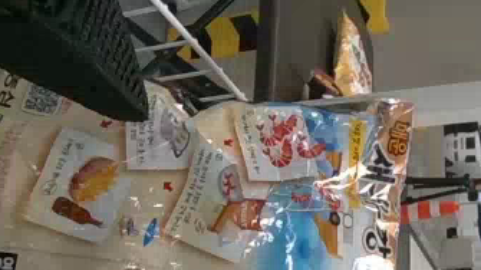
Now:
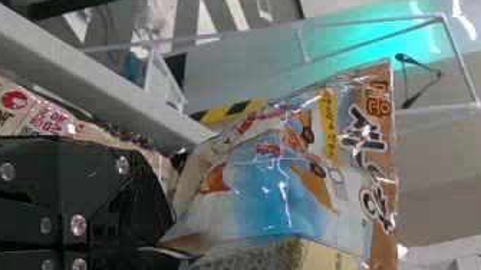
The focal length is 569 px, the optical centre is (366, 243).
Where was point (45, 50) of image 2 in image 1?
out of view
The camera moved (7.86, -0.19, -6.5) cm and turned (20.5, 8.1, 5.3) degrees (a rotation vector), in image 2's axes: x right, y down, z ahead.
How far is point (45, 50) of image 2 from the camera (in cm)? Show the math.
Same point in image 1: out of view, so can't triangulate
Depth: about 21.9 cm
